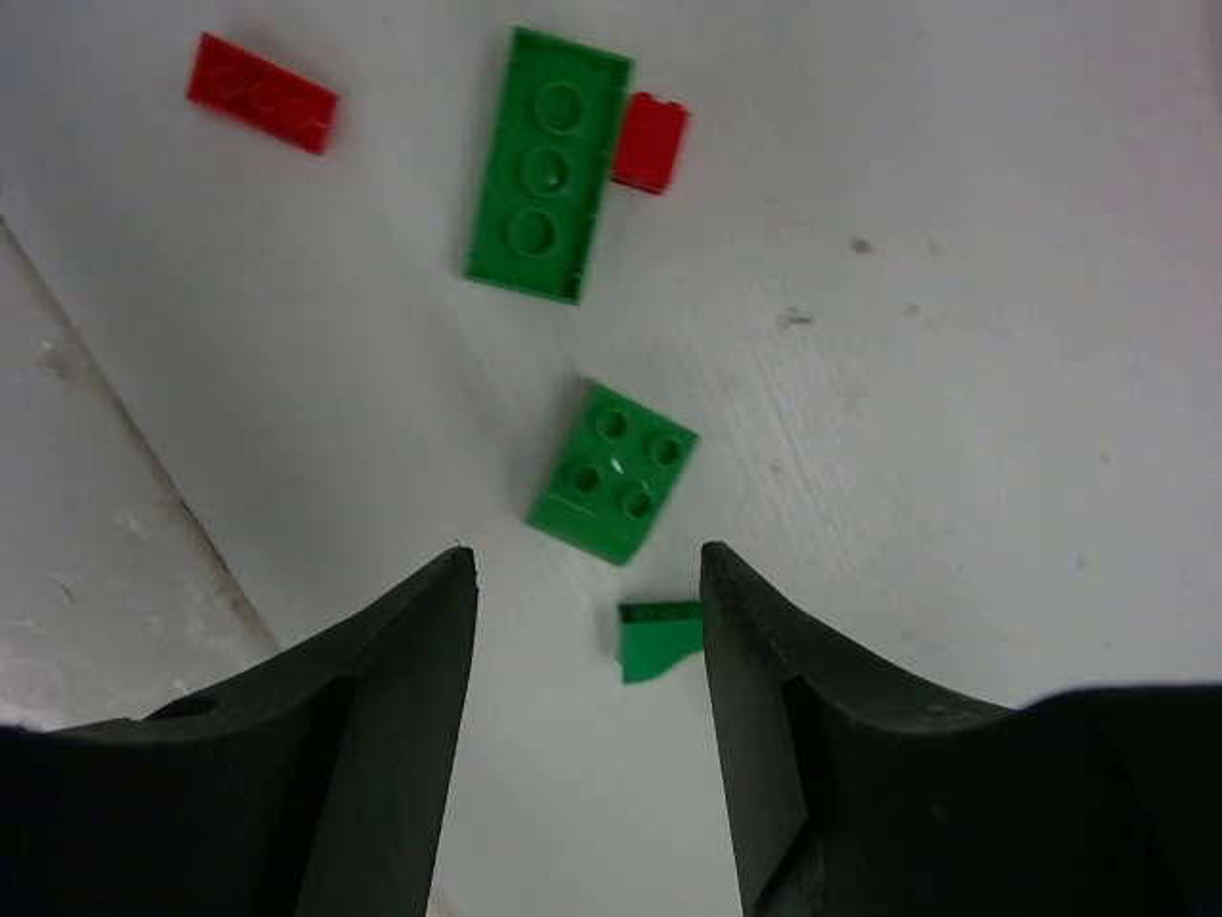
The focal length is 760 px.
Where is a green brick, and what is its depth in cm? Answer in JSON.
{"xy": [562, 94], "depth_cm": 19.3}
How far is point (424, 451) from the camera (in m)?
0.217
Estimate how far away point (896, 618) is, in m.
0.244
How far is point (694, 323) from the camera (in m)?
0.218
